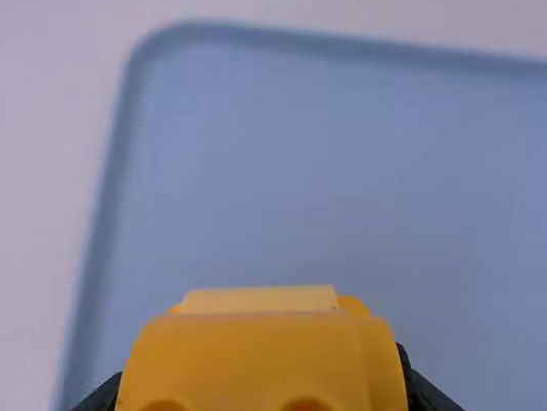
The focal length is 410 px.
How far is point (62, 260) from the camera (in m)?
0.161
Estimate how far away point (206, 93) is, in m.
0.195
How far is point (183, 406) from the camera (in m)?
0.064
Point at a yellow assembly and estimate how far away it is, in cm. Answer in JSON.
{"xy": [265, 387], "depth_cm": 6.6}
